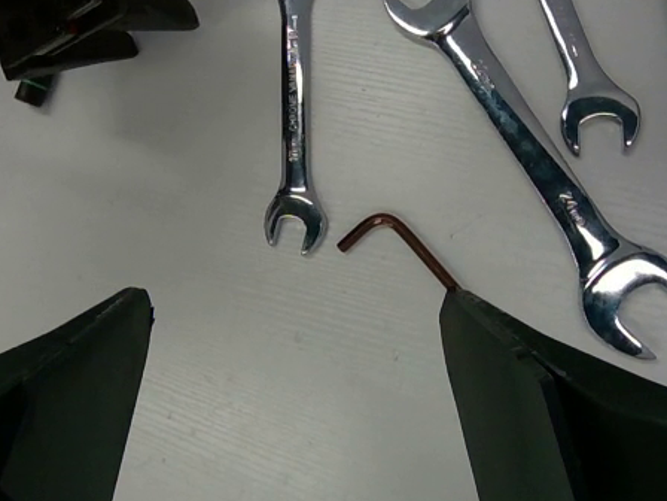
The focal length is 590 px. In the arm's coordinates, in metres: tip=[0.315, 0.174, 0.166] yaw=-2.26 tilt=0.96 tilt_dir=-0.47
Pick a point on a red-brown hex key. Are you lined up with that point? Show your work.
Red-brown hex key: pixel (414, 243)
Where the gripper would land, going straight down: (395, 282)
Gap right in the picture: about 0.011 m
Gap up in the picture: about 0.020 m
Picture right, in the arm's axes = (cos(yaw), sin(yaw)) = (cos(-2.26), sin(-2.26)) = (-0.636, -0.772)
Picture up, in the arm's axes = (-sin(yaw), cos(yaw)) = (0.772, -0.636)
Move = gap right * picture right + gap up * picture up = 0.011 * (-0.636, -0.772) + 0.020 * (0.772, -0.636) = (0.008, -0.021) m
Target = tip + move = (0.315, 0.174) + (0.008, -0.021) = (0.323, 0.153) m
Distance to move = sqrt(0.008^2 + (-0.021)^2) = 0.022 m
Lined up (within 0.02 m)? 0.022 >= 0.02, so no
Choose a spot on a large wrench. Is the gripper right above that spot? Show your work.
Large wrench: pixel (536, 155)
Where the gripper would land, going straight down: (395, 282)
Gap right in the picture: about 0.070 m
Gap up in the picture: about 0.060 m
Picture right, in the arm's axes = (cos(yaw), sin(yaw)) = (cos(-2.26), sin(-2.26)) = (-0.636, -0.772)
Picture up, in the arm's axes = (-sin(yaw), cos(yaw)) = (0.772, -0.636)
Move = gap right * picture right + gap up * picture up = 0.070 * (-0.636, -0.772) + 0.060 * (0.772, -0.636) = (0.002, -0.092) m
Target = tip + move = (0.315, 0.174) + (0.002, -0.092) = (0.317, 0.082) m
Distance to move = sqrt(0.002^2 + (-0.092)^2) = 0.092 m
Lined up (within 0.02 m)? 0.092 >= 0.02, so no
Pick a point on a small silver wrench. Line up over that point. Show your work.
Small silver wrench: pixel (294, 88)
Where the gripper would land, going straight down: (395, 282)
Gap right in the picture: about -0.052 m
Gap up in the picture: about 0.106 m
Picture right, in the arm's axes = (cos(yaw), sin(yaw)) = (cos(-2.26), sin(-2.26)) = (-0.636, -0.772)
Picture up, in the arm's axes = (-sin(yaw), cos(yaw)) = (0.772, -0.636)
Move = gap right * picture right + gap up * picture up = -0.052 * (-0.636, -0.772) + 0.106 * (0.772, -0.636) = (0.115, -0.027) m
Target = tip + move = (0.315, 0.174) + (0.115, -0.027) = (0.430, 0.147) m
Distance to move = sqrt(0.115^2 + (-0.027)^2) = 0.118 m
Lined up already (within 0.02 m)? 0.118 >= 0.02, so no
